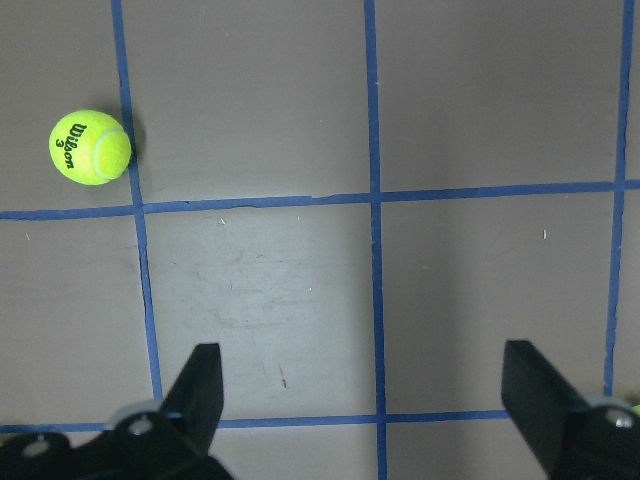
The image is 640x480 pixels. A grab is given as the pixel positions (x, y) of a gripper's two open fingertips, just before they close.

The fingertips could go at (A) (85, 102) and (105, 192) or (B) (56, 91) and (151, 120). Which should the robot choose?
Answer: A

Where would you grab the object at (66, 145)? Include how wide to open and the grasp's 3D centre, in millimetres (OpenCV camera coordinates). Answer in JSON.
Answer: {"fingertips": [[94, 98], [97, 196]], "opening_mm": 88, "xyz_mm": [-214, -83, 428]}

